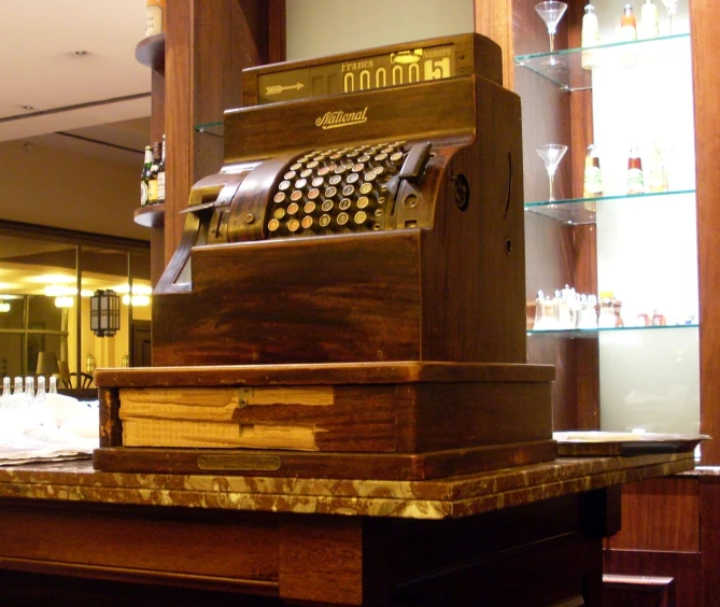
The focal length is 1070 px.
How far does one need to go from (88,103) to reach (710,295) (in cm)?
524

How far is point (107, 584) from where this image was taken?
3.93ft

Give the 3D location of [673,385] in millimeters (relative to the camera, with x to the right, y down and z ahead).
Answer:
(758, 199, 2596)

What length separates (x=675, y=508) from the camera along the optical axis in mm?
2318

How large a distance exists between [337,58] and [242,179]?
210 millimetres

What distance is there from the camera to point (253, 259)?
111 cm

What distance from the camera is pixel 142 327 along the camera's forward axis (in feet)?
33.2

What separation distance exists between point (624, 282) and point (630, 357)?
0.62 ft

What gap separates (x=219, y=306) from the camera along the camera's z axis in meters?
1.12

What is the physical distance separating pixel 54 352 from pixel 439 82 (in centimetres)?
873

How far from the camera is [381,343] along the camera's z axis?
3.35 feet

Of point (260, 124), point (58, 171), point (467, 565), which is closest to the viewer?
point (467, 565)

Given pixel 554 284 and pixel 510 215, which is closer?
pixel 510 215

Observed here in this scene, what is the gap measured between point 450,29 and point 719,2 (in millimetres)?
774

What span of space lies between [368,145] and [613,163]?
161cm

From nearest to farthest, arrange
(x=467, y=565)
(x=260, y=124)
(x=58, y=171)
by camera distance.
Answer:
(x=467, y=565)
(x=260, y=124)
(x=58, y=171)

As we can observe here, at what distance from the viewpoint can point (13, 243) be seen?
8.81 meters

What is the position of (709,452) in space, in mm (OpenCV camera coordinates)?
(740, 315, 2267)

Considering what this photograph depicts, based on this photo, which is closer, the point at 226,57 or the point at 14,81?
the point at 226,57

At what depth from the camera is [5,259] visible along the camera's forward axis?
8.94 meters

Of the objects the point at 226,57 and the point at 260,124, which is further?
the point at 226,57

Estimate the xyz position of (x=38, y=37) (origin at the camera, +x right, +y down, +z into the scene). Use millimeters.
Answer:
(-1613, -1335, 5369)

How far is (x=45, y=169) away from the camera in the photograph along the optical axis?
8650 mm
